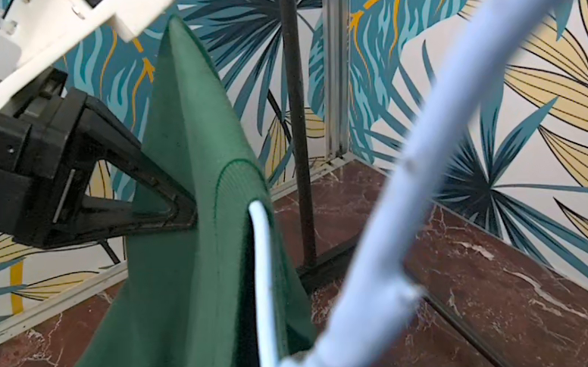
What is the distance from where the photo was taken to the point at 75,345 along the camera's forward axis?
628 mm

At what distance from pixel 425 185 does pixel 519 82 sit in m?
0.665

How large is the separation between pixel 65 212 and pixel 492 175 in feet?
2.093

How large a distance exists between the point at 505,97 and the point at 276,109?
373mm

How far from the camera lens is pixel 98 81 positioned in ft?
2.215

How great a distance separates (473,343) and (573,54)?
33.5cm

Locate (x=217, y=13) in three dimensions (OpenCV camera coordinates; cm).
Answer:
(-11.3, -23.6, 74.4)

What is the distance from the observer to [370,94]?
0.894m

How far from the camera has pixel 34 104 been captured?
0.223 metres

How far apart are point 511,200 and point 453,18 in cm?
25.4

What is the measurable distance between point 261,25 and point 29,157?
0.637m

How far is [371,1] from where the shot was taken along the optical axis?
0.815 m

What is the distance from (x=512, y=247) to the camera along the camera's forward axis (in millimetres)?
746

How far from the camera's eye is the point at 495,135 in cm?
71.9

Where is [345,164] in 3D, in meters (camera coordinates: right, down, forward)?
(0.092, -0.034, 0.913)

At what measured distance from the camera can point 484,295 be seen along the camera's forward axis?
66.0cm

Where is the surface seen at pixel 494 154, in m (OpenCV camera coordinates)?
(0.284, -0.040, 0.729)

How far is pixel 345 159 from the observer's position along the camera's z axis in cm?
96.8
